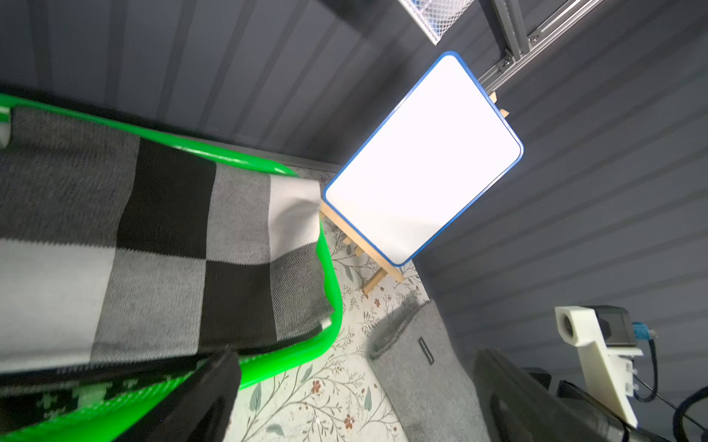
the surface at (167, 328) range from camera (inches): 9.0
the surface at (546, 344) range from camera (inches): 21.8
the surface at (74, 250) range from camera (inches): 8.0
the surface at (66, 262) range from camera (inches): 7.9
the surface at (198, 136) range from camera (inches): 17.4
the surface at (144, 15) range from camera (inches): 10.9
